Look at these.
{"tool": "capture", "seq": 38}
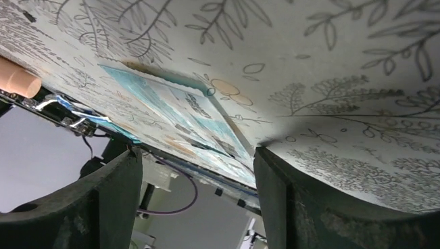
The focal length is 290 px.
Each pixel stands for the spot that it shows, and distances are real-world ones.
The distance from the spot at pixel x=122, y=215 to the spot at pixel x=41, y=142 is 92.6 centimetres.
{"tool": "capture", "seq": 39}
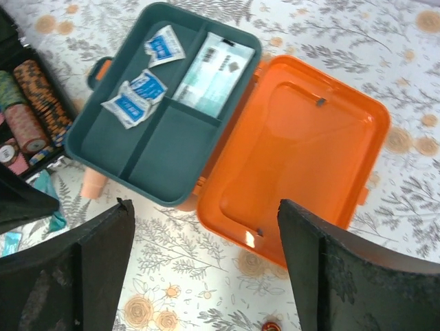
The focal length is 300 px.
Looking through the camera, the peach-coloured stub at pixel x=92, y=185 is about 41.8 centimetres away.
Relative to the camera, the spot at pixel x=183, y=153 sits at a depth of 33.8 centimetres.
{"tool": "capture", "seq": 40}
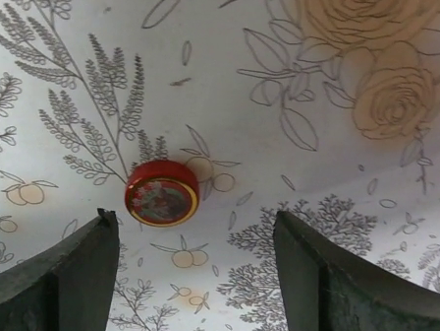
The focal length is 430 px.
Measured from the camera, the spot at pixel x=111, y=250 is 13.4 centimetres away.
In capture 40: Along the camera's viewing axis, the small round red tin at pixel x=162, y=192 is 14.3 centimetres out.
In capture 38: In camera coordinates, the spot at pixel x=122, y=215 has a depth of 10.8 centimetres.
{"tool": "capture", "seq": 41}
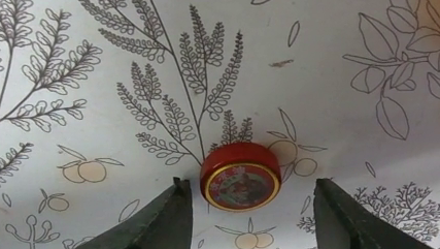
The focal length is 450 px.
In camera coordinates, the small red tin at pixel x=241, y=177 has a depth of 13.7 centimetres.
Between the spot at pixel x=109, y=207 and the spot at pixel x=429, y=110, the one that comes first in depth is the spot at pixel x=429, y=110.
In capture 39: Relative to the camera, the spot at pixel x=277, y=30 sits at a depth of 48.7 centimetres.
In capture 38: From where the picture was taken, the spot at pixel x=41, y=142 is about 87.2 centimetres away.
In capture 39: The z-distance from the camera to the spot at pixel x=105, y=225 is 10.7 centimetres.
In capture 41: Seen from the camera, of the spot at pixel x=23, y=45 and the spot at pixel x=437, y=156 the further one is the spot at pixel x=437, y=156.
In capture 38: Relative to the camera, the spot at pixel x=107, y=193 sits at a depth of 9.1 centimetres.
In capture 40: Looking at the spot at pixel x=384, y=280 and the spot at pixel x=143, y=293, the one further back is the spot at pixel x=143, y=293.
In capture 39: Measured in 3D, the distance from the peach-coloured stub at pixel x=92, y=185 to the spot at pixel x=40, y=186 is 7.4 centimetres.
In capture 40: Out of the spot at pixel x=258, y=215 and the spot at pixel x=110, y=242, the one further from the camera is the spot at pixel x=258, y=215.
